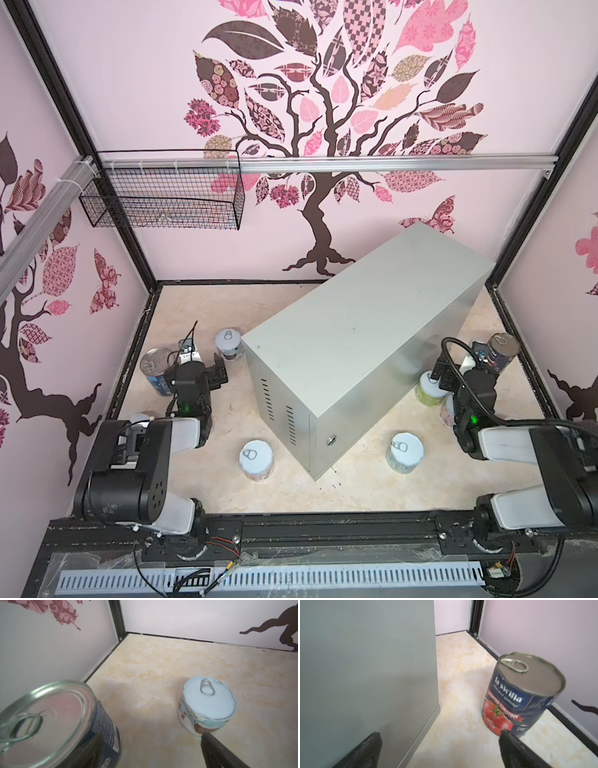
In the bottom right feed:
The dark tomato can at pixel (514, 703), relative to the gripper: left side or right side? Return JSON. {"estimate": "right"}
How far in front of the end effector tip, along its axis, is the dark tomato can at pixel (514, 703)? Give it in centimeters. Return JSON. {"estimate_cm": 5.0}
